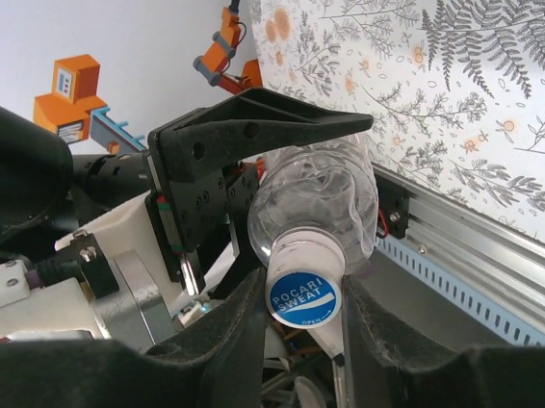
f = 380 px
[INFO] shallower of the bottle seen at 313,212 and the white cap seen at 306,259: The white cap.
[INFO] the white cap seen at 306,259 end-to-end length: 39 mm.
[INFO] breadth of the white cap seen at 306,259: 27 mm.
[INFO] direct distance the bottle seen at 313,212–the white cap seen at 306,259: 37 mm.
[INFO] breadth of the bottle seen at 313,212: 61 mm.
